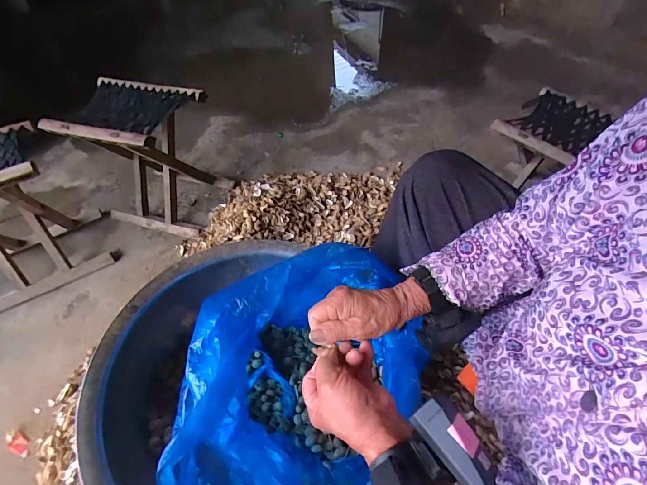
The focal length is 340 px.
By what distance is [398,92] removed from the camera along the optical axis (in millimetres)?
1204

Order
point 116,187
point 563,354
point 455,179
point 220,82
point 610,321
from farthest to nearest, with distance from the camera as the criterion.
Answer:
1. point 220,82
2. point 116,187
3. point 455,179
4. point 563,354
5. point 610,321

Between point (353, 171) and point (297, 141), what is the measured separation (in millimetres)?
253

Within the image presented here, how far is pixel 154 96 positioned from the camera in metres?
0.835

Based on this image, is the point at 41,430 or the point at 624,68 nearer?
the point at 41,430

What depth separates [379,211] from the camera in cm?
90.0

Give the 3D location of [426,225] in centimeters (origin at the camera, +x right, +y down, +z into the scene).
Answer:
(14.2, -2.3, 46.9)

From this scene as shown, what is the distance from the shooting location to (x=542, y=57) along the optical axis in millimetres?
1196

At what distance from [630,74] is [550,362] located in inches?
56.91

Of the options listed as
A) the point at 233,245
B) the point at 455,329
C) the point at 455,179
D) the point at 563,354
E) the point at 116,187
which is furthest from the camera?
the point at 116,187

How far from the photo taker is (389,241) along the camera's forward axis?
59.2cm

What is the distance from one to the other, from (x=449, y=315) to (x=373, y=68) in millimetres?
1124

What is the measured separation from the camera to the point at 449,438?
267 millimetres

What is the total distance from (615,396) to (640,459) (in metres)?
0.034

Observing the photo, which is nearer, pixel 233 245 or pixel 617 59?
pixel 233 245

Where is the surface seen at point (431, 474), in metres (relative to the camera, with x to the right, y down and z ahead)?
(0.086, 0.185, 0.270)

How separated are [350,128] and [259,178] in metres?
0.358

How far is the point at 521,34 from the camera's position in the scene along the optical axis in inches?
46.82

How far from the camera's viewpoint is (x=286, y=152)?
115.9 centimetres

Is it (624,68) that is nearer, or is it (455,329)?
(455,329)

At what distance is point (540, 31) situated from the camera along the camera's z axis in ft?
3.945

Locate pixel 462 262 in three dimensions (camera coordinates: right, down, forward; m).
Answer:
(0.158, 0.022, 0.386)

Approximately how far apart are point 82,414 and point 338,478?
34.5 centimetres
